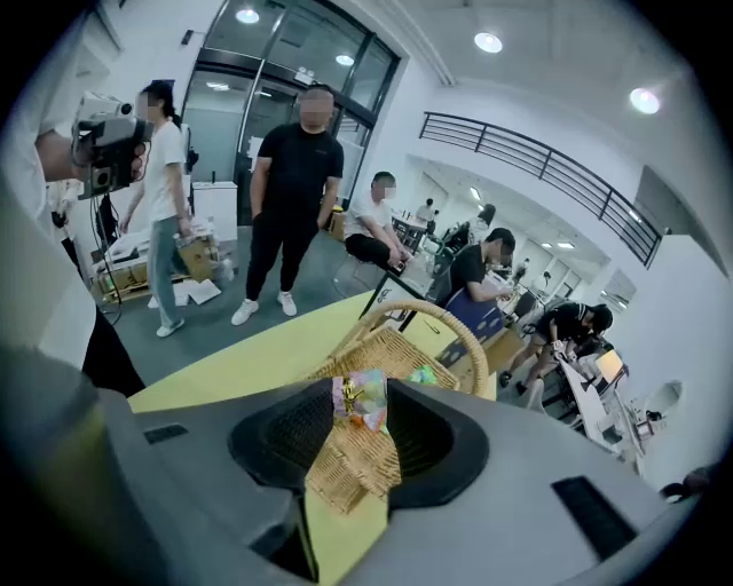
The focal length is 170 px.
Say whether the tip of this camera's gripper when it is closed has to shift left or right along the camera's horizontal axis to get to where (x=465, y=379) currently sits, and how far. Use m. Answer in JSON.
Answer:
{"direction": "right", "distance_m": 0.262}

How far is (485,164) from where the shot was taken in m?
2.59

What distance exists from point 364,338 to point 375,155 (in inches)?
165.25

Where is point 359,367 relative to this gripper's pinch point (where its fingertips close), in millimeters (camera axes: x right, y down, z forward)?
(1, 54, 136)

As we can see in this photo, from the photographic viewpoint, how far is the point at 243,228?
2510 millimetres

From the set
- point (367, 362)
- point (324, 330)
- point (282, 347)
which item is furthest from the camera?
point (324, 330)

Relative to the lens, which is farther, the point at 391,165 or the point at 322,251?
the point at 391,165

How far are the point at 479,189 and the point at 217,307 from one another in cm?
563.3

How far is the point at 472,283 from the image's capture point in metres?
1.12

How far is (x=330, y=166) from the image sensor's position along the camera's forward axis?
0.90 meters

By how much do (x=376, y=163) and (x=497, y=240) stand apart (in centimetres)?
340.5

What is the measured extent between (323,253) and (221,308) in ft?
5.69

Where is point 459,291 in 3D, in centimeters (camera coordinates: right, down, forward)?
(72.4, -2.9, 119.8)

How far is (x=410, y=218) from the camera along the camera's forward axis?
11.907 ft

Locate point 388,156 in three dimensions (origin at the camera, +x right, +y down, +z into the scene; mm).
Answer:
(591, -3186, 3328)

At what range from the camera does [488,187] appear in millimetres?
3086

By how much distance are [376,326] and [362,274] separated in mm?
2037

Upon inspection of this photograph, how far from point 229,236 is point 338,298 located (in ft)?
6.22

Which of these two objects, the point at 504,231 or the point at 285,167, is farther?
the point at 504,231

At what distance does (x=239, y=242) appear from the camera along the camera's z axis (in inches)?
84.92

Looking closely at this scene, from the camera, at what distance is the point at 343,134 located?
2724 millimetres

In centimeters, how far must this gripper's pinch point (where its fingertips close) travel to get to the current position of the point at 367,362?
15.5

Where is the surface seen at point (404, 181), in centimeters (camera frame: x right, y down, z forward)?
(114.0, -310.5, 416.7)

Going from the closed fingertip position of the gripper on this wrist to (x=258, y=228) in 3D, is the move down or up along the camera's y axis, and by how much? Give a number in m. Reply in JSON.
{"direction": "up", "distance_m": 0.470}

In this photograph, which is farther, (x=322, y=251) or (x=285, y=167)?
(x=322, y=251)

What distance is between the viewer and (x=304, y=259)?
7.692ft

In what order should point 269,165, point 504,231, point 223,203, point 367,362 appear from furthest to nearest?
point 223,203 → point 504,231 → point 269,165 → point 367,362
